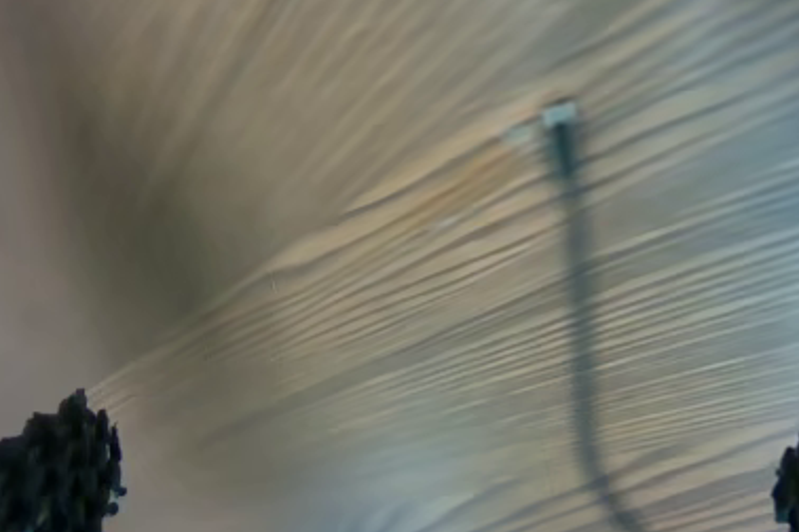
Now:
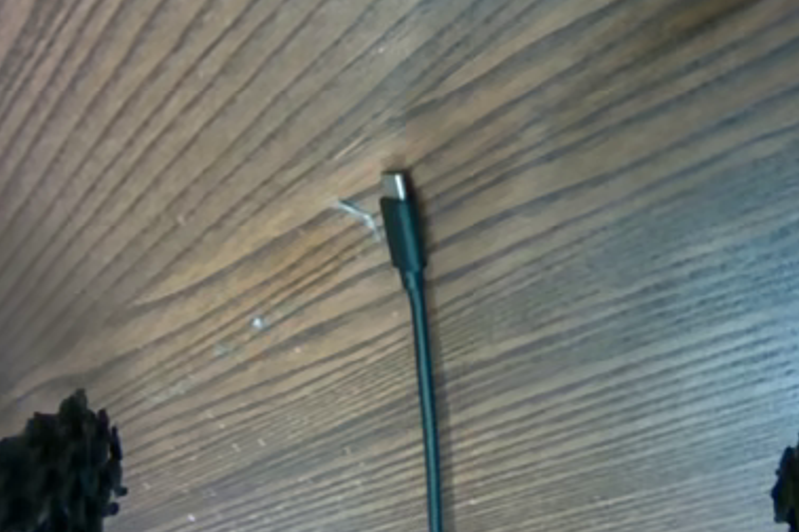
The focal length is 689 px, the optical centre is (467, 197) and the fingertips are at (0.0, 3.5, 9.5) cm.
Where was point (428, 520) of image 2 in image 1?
[573, 380]
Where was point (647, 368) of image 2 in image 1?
[761, 254]
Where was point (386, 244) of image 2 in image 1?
[542, 162]
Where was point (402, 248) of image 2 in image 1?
[553, 165]
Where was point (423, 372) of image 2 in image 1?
[574, 259]
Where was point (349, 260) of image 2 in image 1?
[515, 174]
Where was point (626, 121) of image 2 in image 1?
[746, 59]
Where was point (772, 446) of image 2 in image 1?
out of view
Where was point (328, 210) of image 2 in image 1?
[498, 135]
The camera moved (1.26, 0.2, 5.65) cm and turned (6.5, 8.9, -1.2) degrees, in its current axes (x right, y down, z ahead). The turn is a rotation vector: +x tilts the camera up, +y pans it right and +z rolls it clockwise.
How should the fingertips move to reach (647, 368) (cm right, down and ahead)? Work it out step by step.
Same point in image 1: (761, 254)
Lens distortion: small
With the camera's turn undone = (761, 254) rotated by (-6.5, -8.9, 1.2) degrees = (643, 334)
Parallax in y = 334 - 368 = -34 px
Pixels from centre = 334 - 197 = 137 px
Depth = (focal length × move down - pixels from centre × move ahead) / parallax = (689 × 0.2 - 137 × 5.65) / (-34) = (137.8 - 774.05) / (-34) = -636.25 / (-34) = 18.7 cm
Right of the camera = (x - centre x) × depth / focal length = (647 - 467) × 18.7 / 689 = 4.9 cm
Down from the camera = (y - centre y) × depth / focal length = (368 - 197) × 18.7 / 689 = 4.6 cm
Offset = (right, down, depth) - fingertips = (4.9, 4.6, 18.7) - (0.0, 3.5, 9.5) = (4.9, 1.1, 9.2) cm
Between the fingers? no
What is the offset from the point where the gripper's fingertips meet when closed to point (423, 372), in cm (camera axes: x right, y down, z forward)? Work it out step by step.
Same point in image 1: (574, 259)
Lens distortion: small
With the camera's turn undone = (574, 259) rotated by (-6.5, -8.9, 1.2) degrees = (465, 339)
Parallax in x = 465 - 423 = 42 px
Pixels from centre = 465 - 467 = -2 px
Depth = (focal length × move right - pixels from centre × move ahead) / parallax = (689 × 1.26 - (-2) × 5.65) / 42 = (868.14 - (-11.3)) / 42 = 879.44 / 42 = 20.9 cm
Right of the camera = (x - centre x) × depth / focal length = (423 - 467) × 20.9 / 689 = -1.3 cm
Down from the camera = (y - centre y) × depth / focal length = (372 - 197) × 20.9 / 689 = 5.3 cm
Offset = (right, down, depth) - fingertips = (-1.3, 5.3, 20.9) - (0.0, 3.5, 9.5) = (-1.3, 1.8, 11.4) cm
Between the fingers? no
